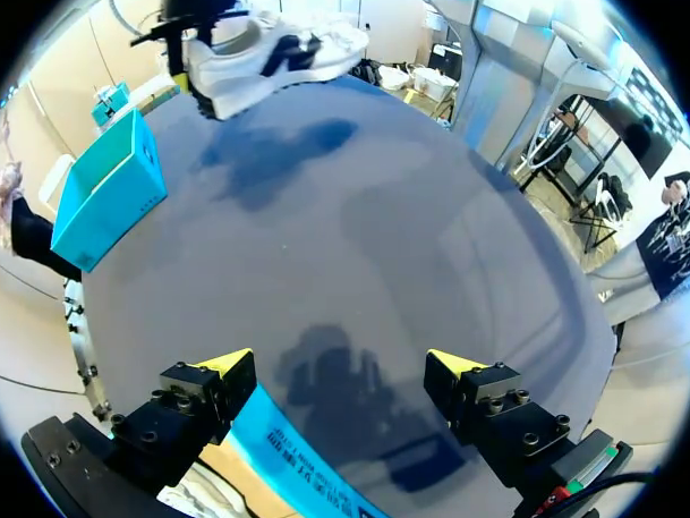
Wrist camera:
pixel (194, 119) distance to camera (cm) = 52.9
lens-to-pixel (163, 121) distance (cm) = 54.6
real distance pixel (351, 468) to pixel (181, 145) (cm) = 77.4
range to pixel (446, 319) (cm) = 32.2
distance from camera to pixel (382, 307) (cm) = 32.8
